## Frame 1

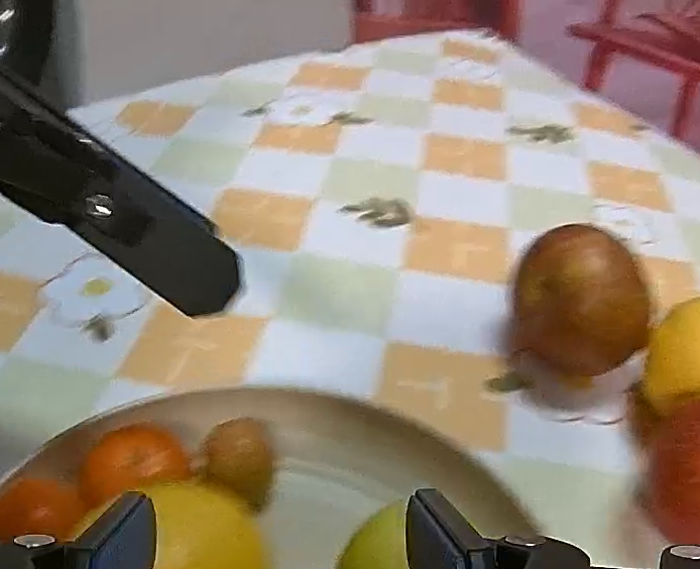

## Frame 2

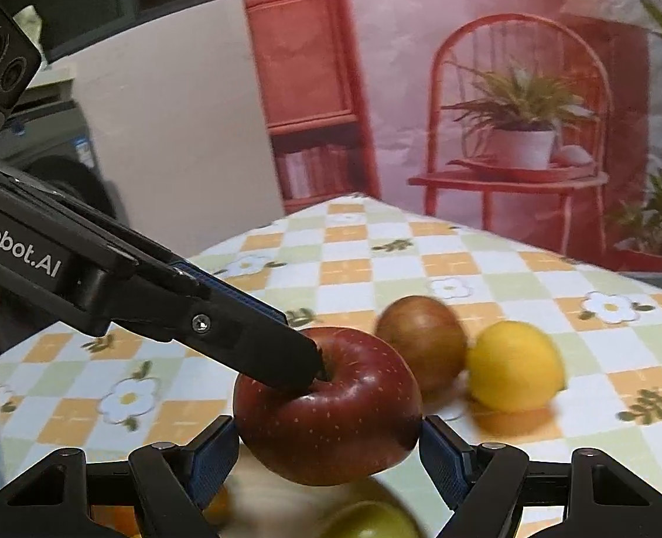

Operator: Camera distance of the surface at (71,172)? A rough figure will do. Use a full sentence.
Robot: The estimated depth of the surface at (71,172) from the camera is 42 in.
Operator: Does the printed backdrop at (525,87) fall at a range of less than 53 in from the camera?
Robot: yep
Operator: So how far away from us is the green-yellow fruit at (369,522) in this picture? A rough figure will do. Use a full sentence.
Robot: From where the picture was taken, the green-yellow fruit at (369,522) is about 6 in away.
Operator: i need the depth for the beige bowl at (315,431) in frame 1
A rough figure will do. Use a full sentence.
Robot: The beige bowl at (315,431) in frame 1 lies at roughly 11 in from the camera.
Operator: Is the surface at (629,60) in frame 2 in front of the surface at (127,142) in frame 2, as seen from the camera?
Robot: yep
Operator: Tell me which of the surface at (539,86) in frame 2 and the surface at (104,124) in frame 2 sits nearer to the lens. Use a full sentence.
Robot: In the comparison between the surface at (539,86) in frame 2 and the surface at (104,124) in frame 2, the closer to the camera is the surface at (539,86) in frame 2.
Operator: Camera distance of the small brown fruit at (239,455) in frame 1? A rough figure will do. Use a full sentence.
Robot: The depth of the small brown fruit at (239,455) in frame 1 is 10 in.
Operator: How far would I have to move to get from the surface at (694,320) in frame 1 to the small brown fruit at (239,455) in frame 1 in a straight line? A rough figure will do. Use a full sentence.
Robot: The 3D distance between the surface at (694,320) in frame 1 and the small brown fruit at (239,455) in frame 1 comes to 7 in.
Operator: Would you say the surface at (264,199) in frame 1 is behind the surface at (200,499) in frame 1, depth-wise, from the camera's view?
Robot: yep
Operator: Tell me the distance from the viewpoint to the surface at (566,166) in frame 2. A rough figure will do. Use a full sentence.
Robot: The distance between the lens and the surface at (566,166) in frame 2 is 33 in.
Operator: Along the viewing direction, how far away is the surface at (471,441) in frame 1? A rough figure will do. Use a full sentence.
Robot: The distance between the lens and the surface at (471,441) in frame 1 is 11 in.
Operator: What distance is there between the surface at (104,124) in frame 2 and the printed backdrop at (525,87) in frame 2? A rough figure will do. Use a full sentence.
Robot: Measured point to point, the surface at (104,124) in frame 2 and the printed backdrop at (525,87) in frame 2 are 46 in apart.
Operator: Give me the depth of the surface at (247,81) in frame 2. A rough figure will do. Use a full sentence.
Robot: From the lens, the surface at (247,81) in frame 2 is about 44 in away.
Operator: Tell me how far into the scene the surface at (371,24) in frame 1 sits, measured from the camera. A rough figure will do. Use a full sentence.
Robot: The surface at (371,24) in frame 1 appears at a camera distance of 36 in.
